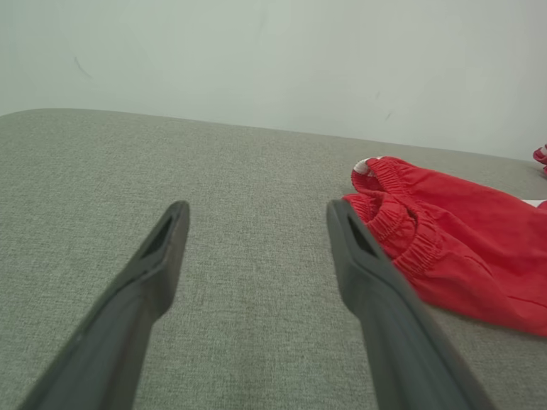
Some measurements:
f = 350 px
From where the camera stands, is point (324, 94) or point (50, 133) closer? point (50, 133)
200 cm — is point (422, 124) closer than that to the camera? yes
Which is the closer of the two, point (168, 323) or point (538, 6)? point (168, 323)
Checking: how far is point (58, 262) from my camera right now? 21.4 cm
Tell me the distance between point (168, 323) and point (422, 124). 59.8 cm
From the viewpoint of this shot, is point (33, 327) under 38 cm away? yes
